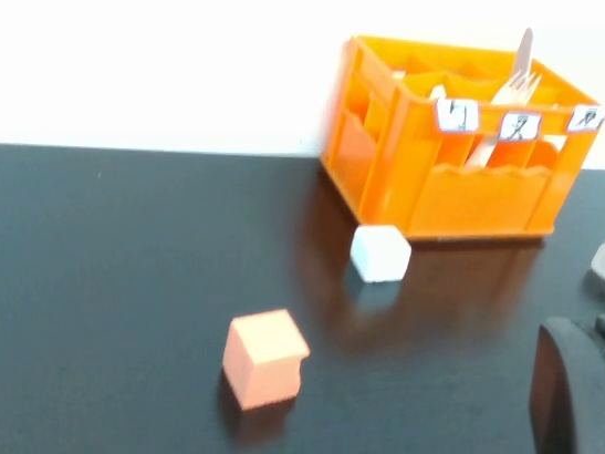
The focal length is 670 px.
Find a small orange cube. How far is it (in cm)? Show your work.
Position in the image: (267, 349)
Endpoints: (254, 314), (276, 401)
Size in the image = sqrt((276 - 254)^2 + (401 - 314)^2) = 90 px
True size ≈ 5.4 cm
Distance = focal length * true size / size in the image = 670 * 5.4 / 90 = 40.2 cm
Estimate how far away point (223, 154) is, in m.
0.656
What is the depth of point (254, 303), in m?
0.480
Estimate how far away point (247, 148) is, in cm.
66.2
